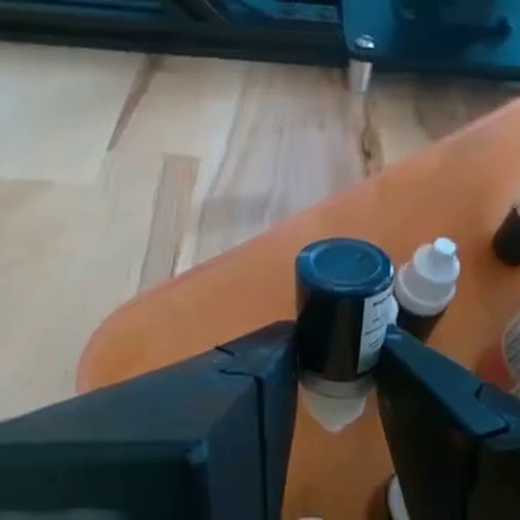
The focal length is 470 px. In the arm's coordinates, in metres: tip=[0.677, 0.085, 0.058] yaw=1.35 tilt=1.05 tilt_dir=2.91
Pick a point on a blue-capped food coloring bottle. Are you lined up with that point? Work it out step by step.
Blue-capped food coloring bottle: pixel (340, 311)
Going straight down, the gripper lands at: (342, 339)
Gap right in the image ≈ -0.004 m
Gap up in the image ≈ -0.008 m, after correcting for the viewing angle (in raw pixels, the point is above the landing spot)
Image right, in the arm's axes = (cos(yaw), sin(yaw)) = (cos(1.35), sin(1.35)) = (0.219, 0.976)
Image up, in the arm's axes = (-sin(yaw), cos(yaw)) = (-0.976, 0.219)
Move = gap right × image right + gap up × image up = -0.004 × (0.219, 0.976) + (-0.008) × (-0.976, 0.219) = (0.007, -0.006) m
Target = tip + move = (0.677, 0.085) + (0.007, -0.006) = (0.684, 0.079) m
Distance to move = √(0.007² + (-0.006)²) = 0.009 m
Lined up (within 0.02 m)? 0.009 < 0.02, so yes
